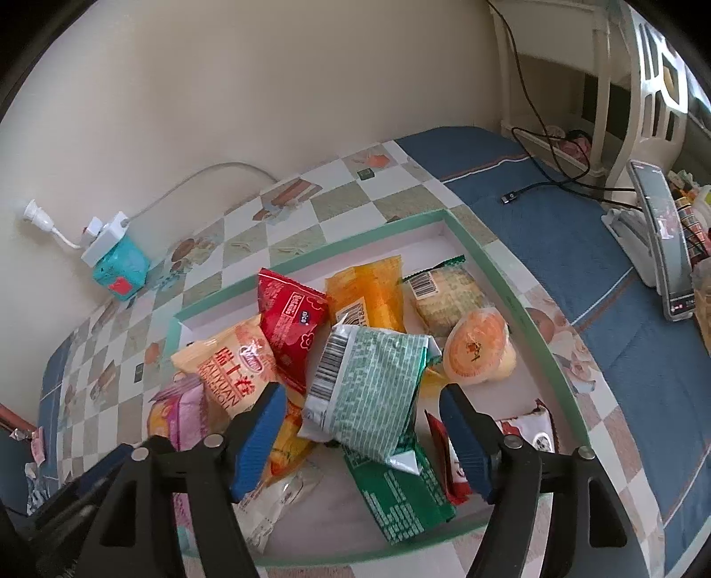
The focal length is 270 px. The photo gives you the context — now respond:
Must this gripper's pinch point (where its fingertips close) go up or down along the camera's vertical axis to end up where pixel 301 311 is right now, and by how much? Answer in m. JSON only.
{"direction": "up", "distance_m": 0.038}

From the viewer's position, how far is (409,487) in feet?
0.402

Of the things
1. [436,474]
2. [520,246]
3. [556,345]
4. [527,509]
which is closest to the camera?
[527,509]

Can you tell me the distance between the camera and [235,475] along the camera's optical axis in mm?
62

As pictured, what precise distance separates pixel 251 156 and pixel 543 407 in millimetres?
460

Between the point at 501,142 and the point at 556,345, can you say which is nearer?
the point at 556,345

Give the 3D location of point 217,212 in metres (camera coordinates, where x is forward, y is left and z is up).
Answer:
(0.390, 0.237, 0.167)

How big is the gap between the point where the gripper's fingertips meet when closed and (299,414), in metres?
0.047

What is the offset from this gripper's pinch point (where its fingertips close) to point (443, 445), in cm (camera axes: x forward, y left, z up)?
(0.3, -4.4, -3.6)

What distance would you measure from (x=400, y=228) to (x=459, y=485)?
0.673 feet

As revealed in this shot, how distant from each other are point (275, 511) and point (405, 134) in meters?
0.526

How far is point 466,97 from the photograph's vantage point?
35.5 centimetres

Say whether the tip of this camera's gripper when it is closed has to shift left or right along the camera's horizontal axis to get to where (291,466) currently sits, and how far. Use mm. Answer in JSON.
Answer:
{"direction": "left", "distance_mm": 42}

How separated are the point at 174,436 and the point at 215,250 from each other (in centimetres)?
28.7

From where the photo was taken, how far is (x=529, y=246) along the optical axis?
21.9cm

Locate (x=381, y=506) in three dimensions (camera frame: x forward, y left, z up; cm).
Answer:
(11.9, -1.1, -10.3)

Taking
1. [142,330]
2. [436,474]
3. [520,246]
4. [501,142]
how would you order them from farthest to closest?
[501,142] > [142,330] > [520,246] > [436,474]

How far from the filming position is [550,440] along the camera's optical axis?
0.114 meters

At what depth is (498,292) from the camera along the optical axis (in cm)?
18.4

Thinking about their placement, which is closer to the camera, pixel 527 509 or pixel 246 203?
pixel 527 509

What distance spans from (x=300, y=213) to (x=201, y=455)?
31.4 centimetres

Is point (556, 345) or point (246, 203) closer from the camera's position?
point (556, 345)

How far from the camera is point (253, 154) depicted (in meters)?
0.346

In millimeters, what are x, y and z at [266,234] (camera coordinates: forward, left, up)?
(319, 117, 98)

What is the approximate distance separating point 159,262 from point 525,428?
53.2 cm

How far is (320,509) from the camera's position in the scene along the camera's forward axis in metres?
0.145

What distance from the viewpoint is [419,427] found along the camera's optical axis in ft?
0.501
